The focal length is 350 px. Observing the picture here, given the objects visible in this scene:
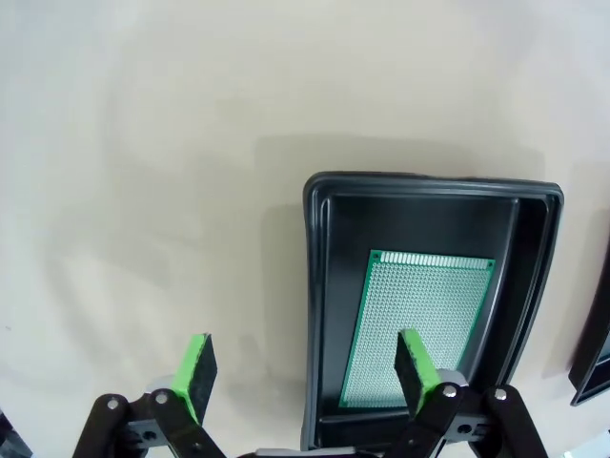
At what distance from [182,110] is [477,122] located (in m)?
0.153

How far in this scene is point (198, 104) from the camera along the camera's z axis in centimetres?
15.5

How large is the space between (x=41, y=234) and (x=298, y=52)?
0.188 metres

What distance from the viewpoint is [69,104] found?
14.9 centimetres

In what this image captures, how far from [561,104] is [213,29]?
0.204 metres

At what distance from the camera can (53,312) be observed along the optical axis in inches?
7.55

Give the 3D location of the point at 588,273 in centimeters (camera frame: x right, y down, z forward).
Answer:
(21.8, 3.1, 19.9)

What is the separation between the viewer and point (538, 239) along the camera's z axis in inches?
6.34

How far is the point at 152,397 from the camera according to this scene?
9.4 centimetres

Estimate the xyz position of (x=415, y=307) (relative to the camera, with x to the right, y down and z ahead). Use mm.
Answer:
(65, 45, 196)

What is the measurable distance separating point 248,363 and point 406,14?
22.1 cm

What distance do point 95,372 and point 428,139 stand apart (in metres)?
0.274

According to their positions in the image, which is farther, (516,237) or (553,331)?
(553,331)

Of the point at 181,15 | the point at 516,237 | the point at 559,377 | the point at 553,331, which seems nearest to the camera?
the point at 181,15

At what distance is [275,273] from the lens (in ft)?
0.610

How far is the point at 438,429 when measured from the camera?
79 millimetres

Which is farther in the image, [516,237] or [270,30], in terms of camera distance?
[516,237]

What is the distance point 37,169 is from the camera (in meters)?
0.159

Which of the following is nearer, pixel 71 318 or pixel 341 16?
pixel 341 16

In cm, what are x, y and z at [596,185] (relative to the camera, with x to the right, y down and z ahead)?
(20.2, -3.3, 17.6)

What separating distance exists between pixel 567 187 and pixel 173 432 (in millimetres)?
243

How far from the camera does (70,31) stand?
0.442 feet

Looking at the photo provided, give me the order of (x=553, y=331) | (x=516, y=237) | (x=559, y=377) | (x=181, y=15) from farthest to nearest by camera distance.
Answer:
(x=559, y=377), (x=553, y=331), (x=516, y=237), (x=181, y=15)
